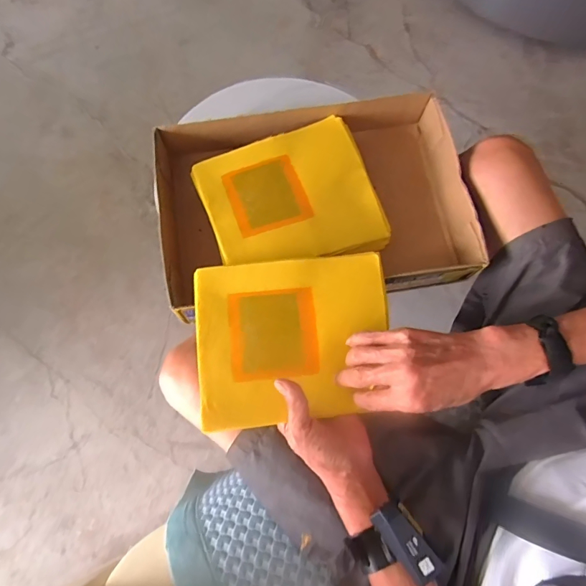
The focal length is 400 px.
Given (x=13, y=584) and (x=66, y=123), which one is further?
(x=66, y=123)

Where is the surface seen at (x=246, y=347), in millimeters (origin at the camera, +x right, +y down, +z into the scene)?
(-53, 63, 464)

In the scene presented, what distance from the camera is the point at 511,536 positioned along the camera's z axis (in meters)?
0.379

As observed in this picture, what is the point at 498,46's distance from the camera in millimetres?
1290

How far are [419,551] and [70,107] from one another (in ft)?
4.750

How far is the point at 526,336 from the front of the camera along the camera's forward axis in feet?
1.287

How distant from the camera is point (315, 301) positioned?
1.596ft

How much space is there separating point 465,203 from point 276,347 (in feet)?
1.054

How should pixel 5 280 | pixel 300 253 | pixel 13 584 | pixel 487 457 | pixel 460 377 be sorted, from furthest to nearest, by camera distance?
pixel 5 280 > pixel 13 584 > pixel 300 253 > pixel 487 457 > pixel 460 377

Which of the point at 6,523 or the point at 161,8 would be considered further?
the point at 161,8

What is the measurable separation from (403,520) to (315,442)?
4.20 inches

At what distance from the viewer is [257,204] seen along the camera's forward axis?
547mm

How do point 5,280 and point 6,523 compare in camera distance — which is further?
point 5,280

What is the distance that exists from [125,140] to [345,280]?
965 mm

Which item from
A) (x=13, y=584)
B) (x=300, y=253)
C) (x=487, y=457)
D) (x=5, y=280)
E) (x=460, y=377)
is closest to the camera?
(x=460, y=377)

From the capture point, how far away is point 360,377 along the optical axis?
407 millimetres

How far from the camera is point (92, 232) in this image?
102.6 centimetres

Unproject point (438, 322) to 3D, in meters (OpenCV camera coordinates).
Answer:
(0.353, 0.072, 0.976)

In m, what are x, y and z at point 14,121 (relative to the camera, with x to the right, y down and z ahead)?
(-0.844, -0.519, 1.248)

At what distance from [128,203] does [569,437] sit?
1.002 metres

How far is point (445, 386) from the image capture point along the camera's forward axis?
378 millimetres

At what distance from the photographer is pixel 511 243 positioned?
0.530 meters

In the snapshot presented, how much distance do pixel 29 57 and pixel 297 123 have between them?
1.176 metres
